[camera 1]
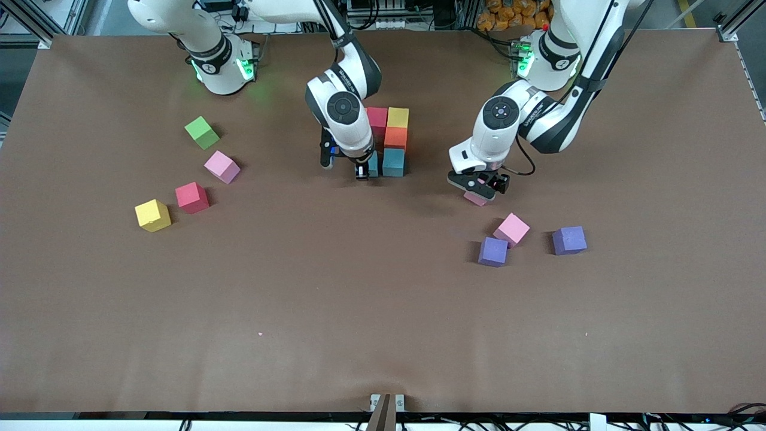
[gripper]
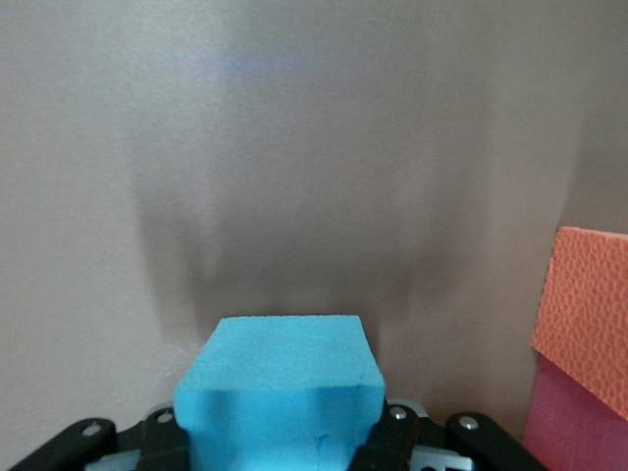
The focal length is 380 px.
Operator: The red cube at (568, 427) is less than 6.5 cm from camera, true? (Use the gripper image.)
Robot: no
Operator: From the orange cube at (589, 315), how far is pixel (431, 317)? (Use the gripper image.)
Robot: roughly 6.0 cm
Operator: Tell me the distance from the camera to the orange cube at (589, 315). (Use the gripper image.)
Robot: roughly 14.7 cm
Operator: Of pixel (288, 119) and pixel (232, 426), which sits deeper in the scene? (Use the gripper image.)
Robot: pixel (288, 119)
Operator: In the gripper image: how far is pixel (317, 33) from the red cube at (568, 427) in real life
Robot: roughly 19.3 cm
